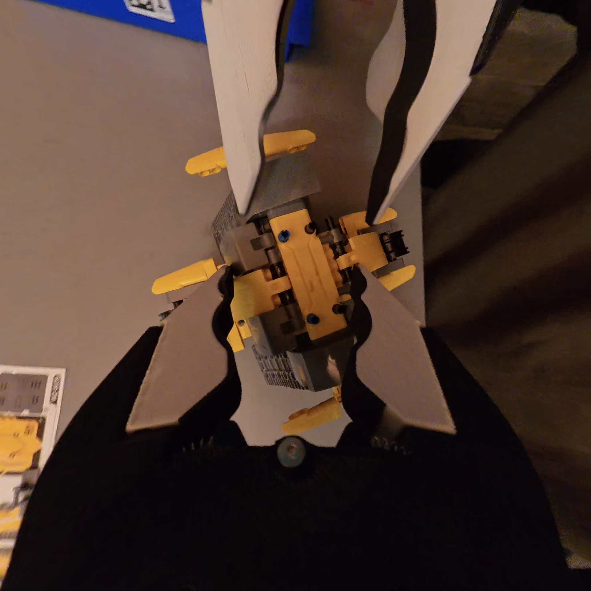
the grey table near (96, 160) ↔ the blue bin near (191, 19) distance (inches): 6.4
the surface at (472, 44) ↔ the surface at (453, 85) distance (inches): 0.4
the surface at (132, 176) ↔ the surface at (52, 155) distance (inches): 2.8
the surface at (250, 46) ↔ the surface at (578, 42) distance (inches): 12.5
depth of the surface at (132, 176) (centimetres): 24.4
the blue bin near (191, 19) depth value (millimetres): 236
